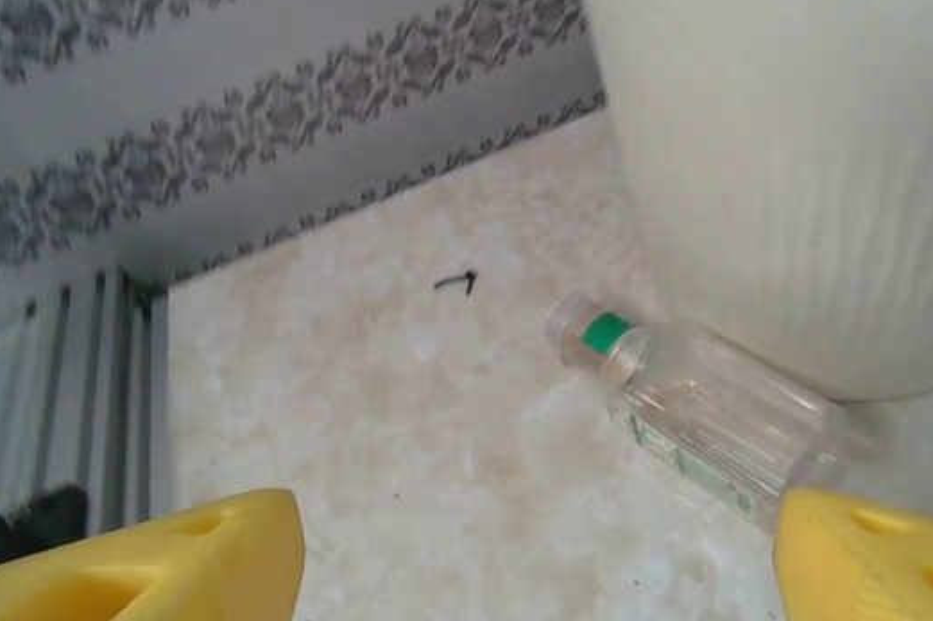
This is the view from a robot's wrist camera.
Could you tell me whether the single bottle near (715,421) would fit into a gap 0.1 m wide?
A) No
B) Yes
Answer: B) Yes
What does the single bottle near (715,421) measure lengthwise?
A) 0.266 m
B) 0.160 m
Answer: B) 0.160 m
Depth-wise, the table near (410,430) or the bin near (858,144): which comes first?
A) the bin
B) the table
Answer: A) the bin
